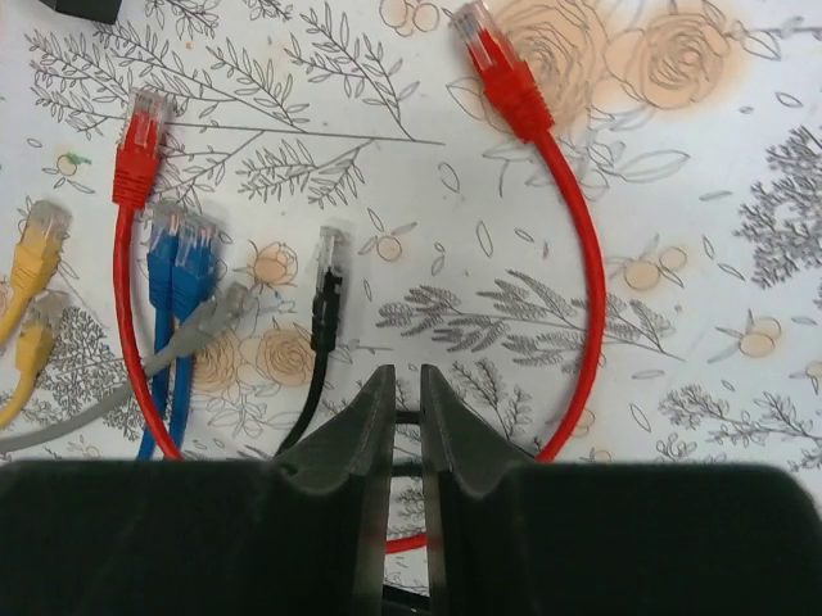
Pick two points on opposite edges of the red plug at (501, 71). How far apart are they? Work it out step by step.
True size ~ 1.4 cm
Edges: (483, 81), (523, 61)
Apparent size = sqrt((523 - 483)**2 + (81 - 61)**2) = 45 px
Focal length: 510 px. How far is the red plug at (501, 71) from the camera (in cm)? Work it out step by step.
Depth = focal length * true size / apparent size = 510 * 1.4 / 45 = 15.9 cm
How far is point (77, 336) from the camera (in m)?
0.225
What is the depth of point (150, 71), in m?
0.177
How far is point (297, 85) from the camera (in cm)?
17.1
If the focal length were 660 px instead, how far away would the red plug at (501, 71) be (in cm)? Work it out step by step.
Depth = focal length * true size / apparent size = 660 * 1.4 / 45 = 20.5 cm
